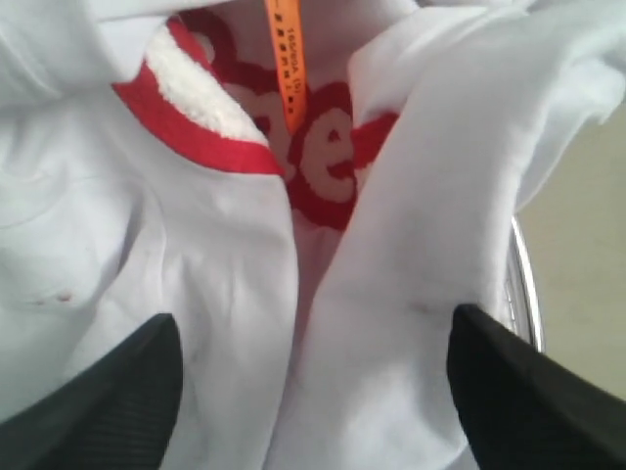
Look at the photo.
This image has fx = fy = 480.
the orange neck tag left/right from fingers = left: 0.8 cm
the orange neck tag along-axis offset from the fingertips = 7.4 cm
